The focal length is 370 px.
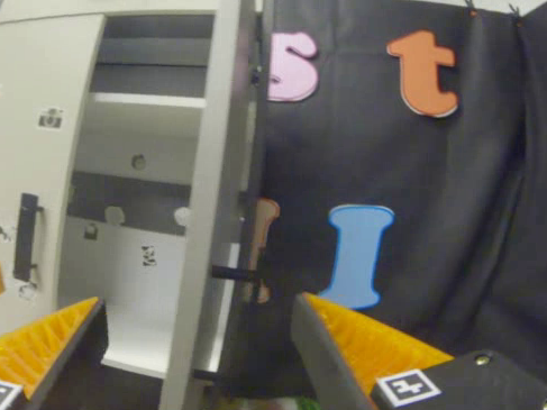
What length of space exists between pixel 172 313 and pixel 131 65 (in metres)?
0.649

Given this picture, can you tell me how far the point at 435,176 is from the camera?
0.792 meters

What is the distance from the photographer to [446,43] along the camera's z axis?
0.767m

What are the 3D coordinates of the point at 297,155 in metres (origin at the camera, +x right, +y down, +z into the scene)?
(0.056, -0.127, 0.821)

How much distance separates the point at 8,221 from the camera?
0.416 metres

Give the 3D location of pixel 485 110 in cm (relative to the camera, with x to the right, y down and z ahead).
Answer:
(54.6, -23.3, 76.3)

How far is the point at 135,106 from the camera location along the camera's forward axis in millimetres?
481

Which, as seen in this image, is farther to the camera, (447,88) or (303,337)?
(447,88)

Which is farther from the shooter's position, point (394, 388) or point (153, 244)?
point (153, 244)

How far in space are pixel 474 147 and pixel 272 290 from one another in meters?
0.615

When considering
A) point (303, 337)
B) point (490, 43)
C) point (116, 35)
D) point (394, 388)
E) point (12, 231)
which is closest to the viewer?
point (394, 388)

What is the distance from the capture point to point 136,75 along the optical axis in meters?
0.708

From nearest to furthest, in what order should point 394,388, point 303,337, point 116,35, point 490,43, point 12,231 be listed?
point 394,388 < point 303,337 < point 12,231 < point 116,35 < point 490,43

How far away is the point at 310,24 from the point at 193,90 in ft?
1.262

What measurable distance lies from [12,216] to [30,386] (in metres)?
0.459

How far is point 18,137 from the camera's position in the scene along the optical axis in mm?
418

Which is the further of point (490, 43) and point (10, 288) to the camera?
point (490, 43)

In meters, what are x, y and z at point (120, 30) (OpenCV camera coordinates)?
(-0.252, -0.335, 0.503)

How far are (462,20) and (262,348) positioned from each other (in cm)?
108.7

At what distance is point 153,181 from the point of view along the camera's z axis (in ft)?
2.476

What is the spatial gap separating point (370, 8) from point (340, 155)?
458 mm

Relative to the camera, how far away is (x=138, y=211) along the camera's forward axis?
757 mm

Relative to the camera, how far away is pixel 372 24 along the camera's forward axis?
2.614 feet
